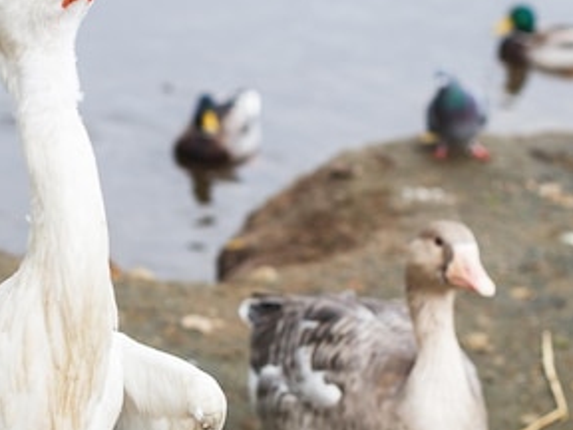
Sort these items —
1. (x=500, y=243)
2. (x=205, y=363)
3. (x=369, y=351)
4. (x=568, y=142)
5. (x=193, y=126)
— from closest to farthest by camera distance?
(x=369, y=351) < (x=205, y=363) < (x=500, y=243) < (x=568, y=142) < (x=193, y=126)

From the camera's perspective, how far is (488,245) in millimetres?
8826

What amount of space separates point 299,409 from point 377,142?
19.6 ft

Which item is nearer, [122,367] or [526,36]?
[122,367]

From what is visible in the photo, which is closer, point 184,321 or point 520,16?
point 184,321

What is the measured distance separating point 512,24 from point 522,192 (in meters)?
5.17

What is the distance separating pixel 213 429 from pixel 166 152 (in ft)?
28.8

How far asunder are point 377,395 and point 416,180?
14.8 ft

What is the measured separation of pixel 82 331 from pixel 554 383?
3865 mm

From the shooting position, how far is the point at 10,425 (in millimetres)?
3926

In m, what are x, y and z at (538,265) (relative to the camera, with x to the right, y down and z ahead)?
(1.36, 0.27, 8.56)

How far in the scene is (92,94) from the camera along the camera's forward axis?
13143 mm

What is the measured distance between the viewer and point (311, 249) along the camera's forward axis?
31.2 feet

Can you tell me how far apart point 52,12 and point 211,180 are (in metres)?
9.05

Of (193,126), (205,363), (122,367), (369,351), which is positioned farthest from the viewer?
(193,126)

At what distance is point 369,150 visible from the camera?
1080 centimetres

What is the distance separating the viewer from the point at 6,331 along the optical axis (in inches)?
155

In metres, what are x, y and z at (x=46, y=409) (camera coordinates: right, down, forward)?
(-0.60, 0.49, 3.90)

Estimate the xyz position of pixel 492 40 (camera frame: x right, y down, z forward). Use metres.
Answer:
(1.95, -1.66, 14.94)

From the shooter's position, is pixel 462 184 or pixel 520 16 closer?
pixel 462 184

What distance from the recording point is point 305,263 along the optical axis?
9.16 metres

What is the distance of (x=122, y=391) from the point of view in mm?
4235

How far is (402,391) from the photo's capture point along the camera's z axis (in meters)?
5.68
